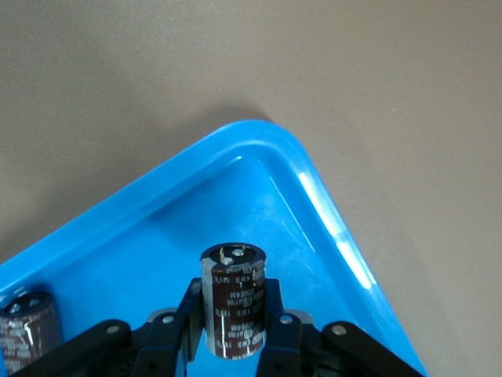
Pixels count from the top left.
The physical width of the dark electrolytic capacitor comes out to 1.1 inches.
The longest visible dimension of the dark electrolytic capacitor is 2.0 inches.
